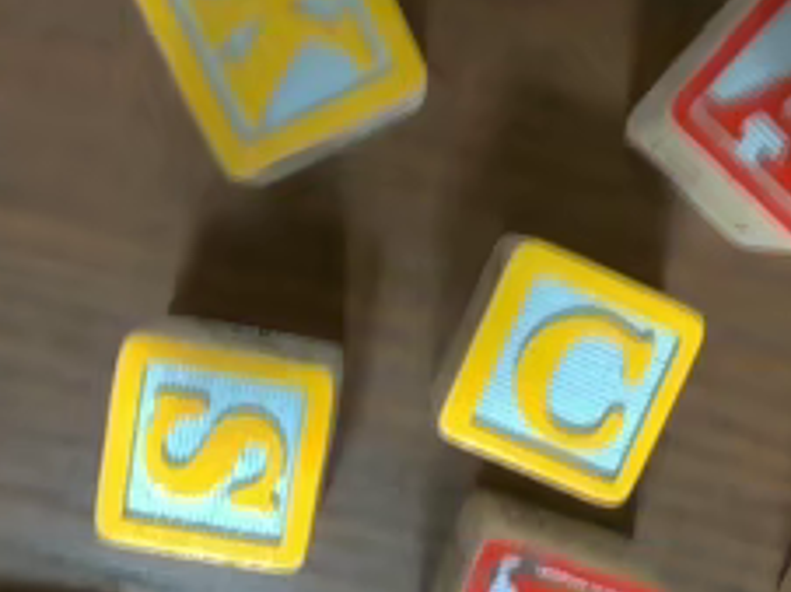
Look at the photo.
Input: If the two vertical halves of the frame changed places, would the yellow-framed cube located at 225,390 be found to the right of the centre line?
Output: Yes
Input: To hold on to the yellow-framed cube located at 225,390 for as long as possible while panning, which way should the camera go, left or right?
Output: Left
